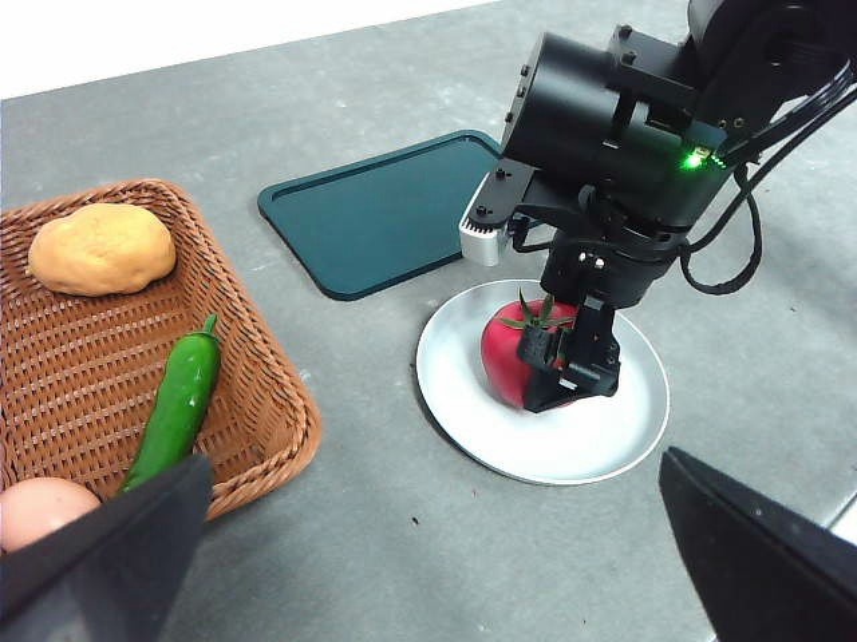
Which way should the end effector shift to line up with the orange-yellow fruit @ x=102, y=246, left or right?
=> Left.
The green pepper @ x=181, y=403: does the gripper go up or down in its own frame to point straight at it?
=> Down.
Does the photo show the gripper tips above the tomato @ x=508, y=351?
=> No.
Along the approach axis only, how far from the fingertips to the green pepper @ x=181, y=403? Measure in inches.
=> 9.1 in.
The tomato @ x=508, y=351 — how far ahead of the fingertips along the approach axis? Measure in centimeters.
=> 27.9 cm.
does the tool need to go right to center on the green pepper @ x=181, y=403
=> No.
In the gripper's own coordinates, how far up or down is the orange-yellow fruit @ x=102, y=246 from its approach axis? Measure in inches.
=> Down 1.1 in.
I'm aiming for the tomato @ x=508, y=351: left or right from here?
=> Right.
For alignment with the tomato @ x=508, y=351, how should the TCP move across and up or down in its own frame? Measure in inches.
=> Right 1.8 in; down 3.7 in.
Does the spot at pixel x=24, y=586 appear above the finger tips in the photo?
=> No.
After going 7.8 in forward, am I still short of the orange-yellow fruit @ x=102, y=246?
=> Yes.
